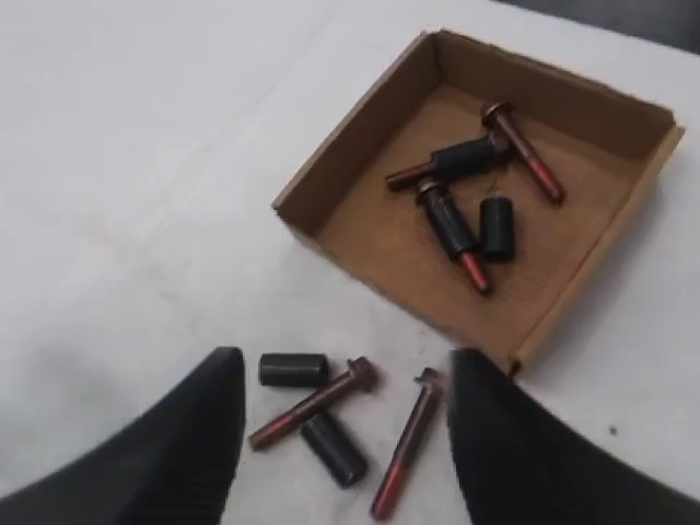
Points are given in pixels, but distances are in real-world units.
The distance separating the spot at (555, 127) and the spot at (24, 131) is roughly 38.6cm.
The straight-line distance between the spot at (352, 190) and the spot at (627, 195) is 15.0cm.
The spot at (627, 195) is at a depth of 28.2cm.
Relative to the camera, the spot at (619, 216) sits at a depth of 24.4cm.
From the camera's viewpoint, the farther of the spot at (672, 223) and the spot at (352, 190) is the spot at (352, 190).
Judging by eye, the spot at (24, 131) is 41.9cm from the camera.
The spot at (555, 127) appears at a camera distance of 31.7cm.
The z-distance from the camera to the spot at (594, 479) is 7.1cm.
